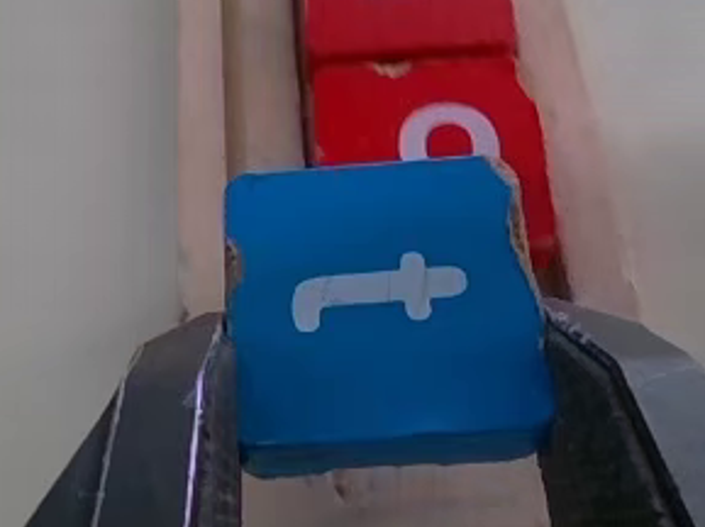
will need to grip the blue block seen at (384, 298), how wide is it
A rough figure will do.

31 millimetres

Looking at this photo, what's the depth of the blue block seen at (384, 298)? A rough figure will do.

96 millimetres

